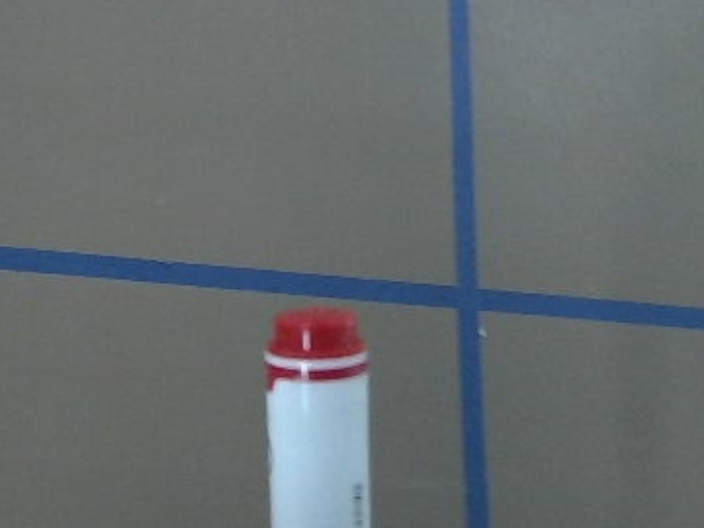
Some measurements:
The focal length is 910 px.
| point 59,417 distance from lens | 0.37 metres |
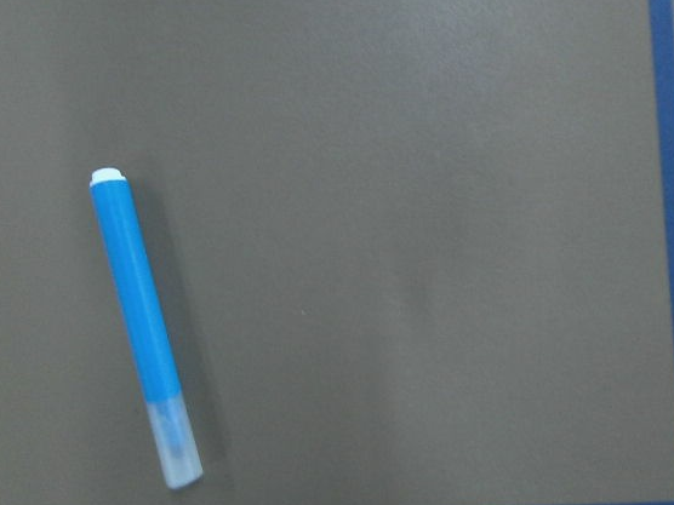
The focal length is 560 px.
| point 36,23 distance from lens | 0.25 metres |
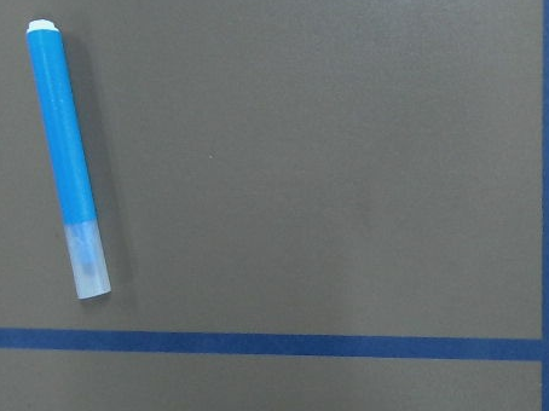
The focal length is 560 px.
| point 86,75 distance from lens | 0.27 metres |
